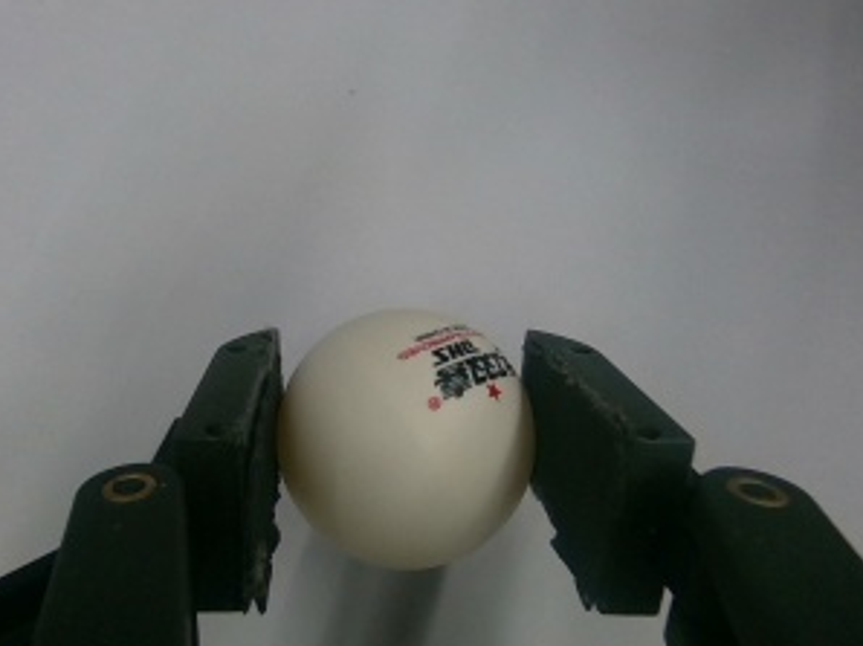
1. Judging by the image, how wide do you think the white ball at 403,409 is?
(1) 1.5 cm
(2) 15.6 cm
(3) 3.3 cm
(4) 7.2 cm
3
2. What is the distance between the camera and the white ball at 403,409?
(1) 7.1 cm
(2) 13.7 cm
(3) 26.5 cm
1
